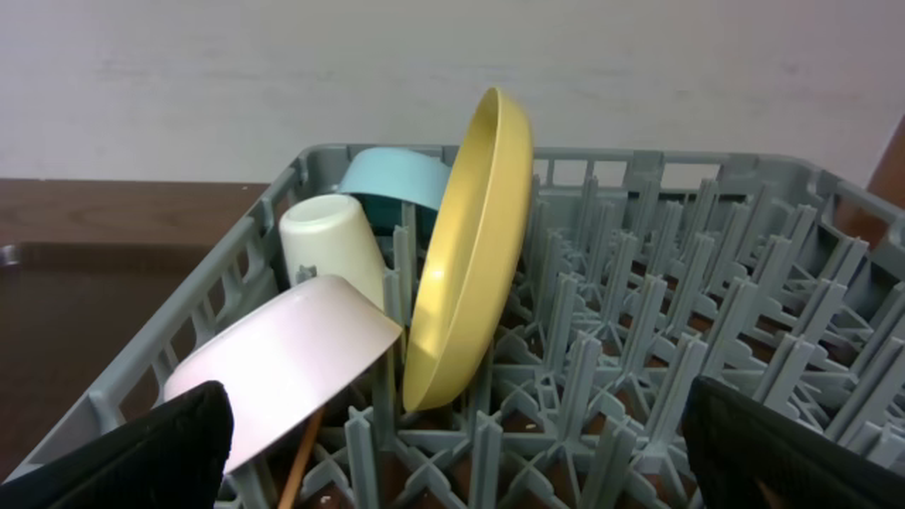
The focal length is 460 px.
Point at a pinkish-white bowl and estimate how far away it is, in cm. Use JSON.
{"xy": [283, 369], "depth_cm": 18.8}
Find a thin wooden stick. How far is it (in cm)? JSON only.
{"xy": [297, 463], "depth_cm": 24.2}
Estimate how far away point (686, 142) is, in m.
0.582
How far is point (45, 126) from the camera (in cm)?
59.4
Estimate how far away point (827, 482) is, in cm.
6.0
